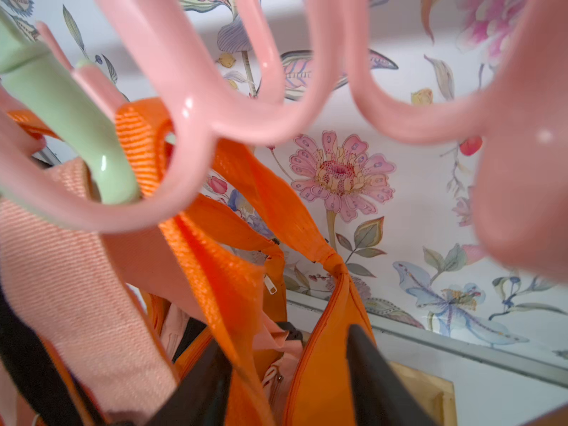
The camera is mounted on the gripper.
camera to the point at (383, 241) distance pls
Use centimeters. Its depth is about 38.5 centimeters.
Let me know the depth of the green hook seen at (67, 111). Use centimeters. That's 6.9 centimeters.
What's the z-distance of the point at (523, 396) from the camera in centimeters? Close to 35.3 centimeters.
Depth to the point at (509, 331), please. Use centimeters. The depth is 39.8 centimeters.
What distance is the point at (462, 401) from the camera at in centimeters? Estimated at 36.3 centimeters.
